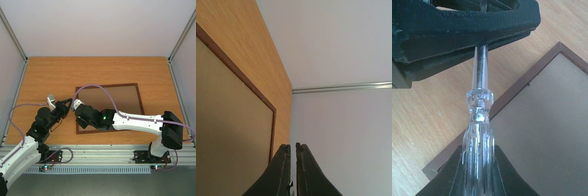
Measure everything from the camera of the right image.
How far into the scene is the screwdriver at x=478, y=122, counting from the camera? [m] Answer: Roughly 0.082 m from the viewpoint.
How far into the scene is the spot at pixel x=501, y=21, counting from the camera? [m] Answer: Roughly 0.075 m from the viewpoint.
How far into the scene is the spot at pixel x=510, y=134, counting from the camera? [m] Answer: Roughly 0.259 m from the viewpoint.
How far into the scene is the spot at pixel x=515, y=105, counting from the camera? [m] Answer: Roughly 0.277 m from the viewpoint.
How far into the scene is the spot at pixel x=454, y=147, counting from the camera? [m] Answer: Roughly 0.238 m from the viewpoint.
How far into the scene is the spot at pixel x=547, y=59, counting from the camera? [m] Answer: Roughly 0.314 m from the viewpoint.
